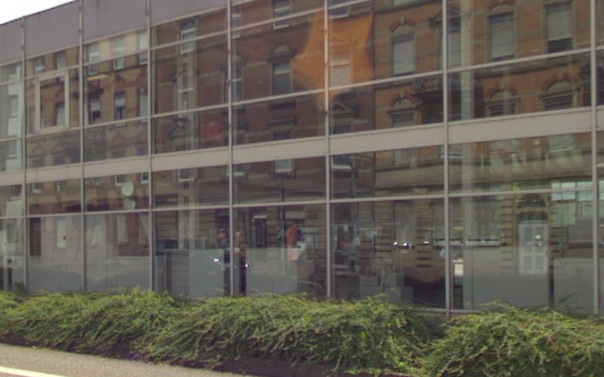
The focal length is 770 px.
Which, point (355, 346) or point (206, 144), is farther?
point (206, 144)

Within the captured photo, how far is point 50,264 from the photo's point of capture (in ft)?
61.2

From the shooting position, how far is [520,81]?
2342cm

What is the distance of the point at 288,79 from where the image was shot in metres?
21.6

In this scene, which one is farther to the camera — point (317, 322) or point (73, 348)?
point (73, 348)

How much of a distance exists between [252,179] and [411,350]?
37.9 ft

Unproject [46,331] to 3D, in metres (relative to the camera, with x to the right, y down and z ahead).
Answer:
(-3.76, 2.05, 10.87)

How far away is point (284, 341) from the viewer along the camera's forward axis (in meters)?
8.79

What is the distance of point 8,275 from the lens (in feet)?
67.6

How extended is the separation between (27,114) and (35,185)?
1813 millimetres

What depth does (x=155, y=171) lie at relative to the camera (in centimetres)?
1640

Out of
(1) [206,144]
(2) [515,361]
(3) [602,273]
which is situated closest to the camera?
(2) [515,361]

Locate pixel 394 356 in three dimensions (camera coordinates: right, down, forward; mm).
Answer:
(943, 1713, 8287)

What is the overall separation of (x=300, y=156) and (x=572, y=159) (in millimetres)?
25887

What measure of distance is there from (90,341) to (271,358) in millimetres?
2932

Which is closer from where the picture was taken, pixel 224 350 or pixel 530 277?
pixel 224 350

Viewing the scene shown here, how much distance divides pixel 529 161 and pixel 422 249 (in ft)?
15.0

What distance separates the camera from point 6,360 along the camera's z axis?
961cm

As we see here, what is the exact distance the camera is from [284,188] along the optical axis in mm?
20814

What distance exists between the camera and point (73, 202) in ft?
63.3

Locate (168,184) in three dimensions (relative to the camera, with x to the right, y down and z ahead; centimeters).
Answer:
(-309, -11, 1766)

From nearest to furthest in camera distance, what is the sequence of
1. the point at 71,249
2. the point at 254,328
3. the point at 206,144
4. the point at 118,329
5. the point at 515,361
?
the point at 515,361
the point at 254,328
the point at 118,329
the point at 206,144
the point at 71,249

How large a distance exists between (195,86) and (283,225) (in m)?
16.7
